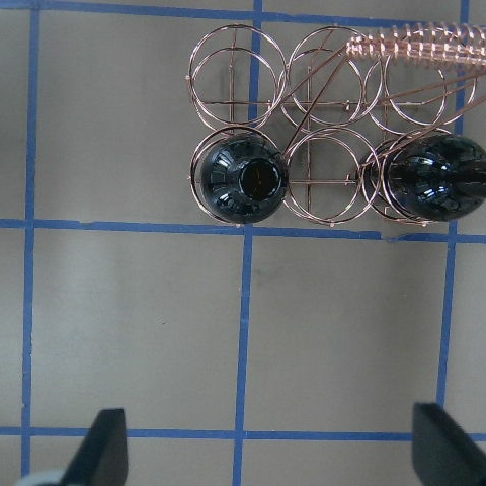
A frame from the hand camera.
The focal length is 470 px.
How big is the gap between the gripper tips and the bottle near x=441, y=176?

The bottle near x=441, y=176 is 27.0 centimeters away.

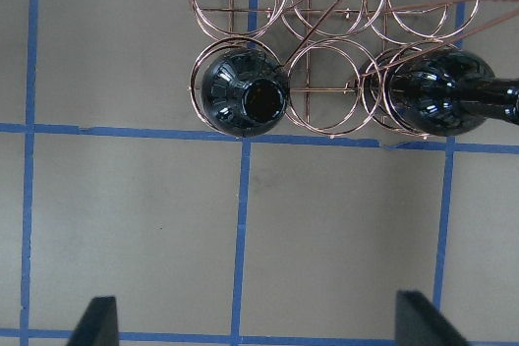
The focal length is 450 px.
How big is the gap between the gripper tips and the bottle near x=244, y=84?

The bottle near x=244, y=84 is 14.5 centimeters away.

